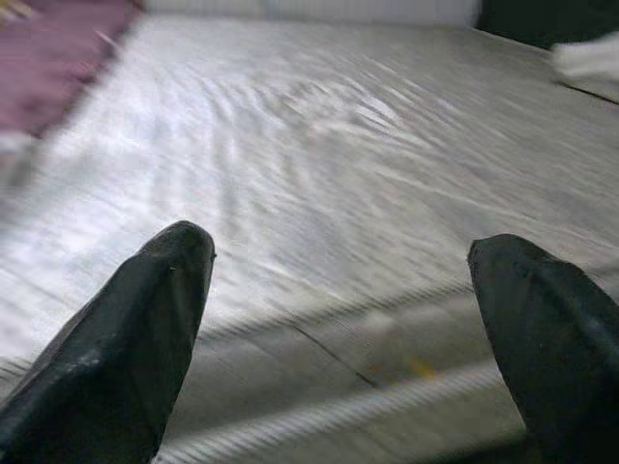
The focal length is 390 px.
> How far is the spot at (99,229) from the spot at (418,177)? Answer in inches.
about 12.8 inches
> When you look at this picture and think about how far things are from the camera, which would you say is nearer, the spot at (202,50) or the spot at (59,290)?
the spot at (59,290)
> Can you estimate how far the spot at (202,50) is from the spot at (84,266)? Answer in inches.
about 29.7 inches
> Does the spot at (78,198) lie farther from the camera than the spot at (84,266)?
yep
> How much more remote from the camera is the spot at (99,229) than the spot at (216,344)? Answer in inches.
about 3.1 inches
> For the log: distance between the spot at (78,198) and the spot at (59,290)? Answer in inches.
about 5.0 inches
